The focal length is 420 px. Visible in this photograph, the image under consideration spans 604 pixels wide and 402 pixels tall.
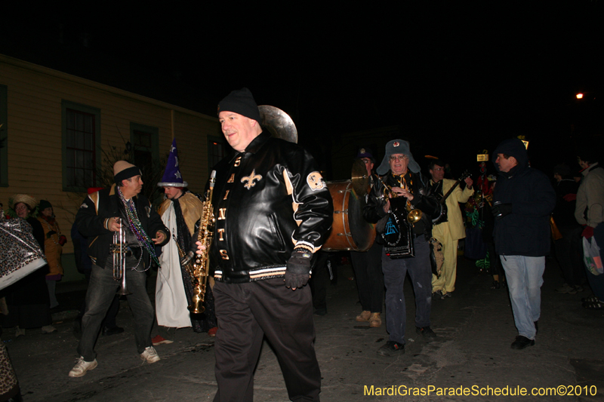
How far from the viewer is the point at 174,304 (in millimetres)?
5797

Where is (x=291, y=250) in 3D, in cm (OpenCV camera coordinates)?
(-7, 33, 284)

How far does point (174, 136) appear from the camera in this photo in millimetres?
16125

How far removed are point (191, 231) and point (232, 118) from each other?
124 inches

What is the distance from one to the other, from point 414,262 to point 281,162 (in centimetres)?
268

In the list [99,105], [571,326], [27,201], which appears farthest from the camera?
[99,105]

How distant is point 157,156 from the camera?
15.4m

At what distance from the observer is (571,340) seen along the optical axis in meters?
4.92

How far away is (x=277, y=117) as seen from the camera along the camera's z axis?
3840mm

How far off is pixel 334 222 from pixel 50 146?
33.1ft

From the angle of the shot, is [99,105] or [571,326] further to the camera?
[99,105]

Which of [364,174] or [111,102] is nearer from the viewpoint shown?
[364,174]

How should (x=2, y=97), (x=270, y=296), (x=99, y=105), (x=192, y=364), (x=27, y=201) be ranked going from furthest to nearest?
1. (x=99, y=105)
2. (x=2, y=97)
3. (x=27, y=201)
4. (x=192, y=364)
5. (x=270, y=296)

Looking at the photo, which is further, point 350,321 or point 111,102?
point 111,102

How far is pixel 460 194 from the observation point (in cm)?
803

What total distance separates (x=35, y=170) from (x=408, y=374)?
11.6 m

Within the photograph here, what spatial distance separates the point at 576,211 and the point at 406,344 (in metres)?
3.97

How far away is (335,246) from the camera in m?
5.87

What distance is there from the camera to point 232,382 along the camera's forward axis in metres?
2.69

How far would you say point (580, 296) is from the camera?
7.32 m

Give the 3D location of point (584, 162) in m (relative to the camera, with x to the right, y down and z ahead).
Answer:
(4.41, -0.60, 6.52)

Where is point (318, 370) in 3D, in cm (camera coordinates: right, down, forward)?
(11, 115, 284)

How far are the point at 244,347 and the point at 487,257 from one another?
7361mm
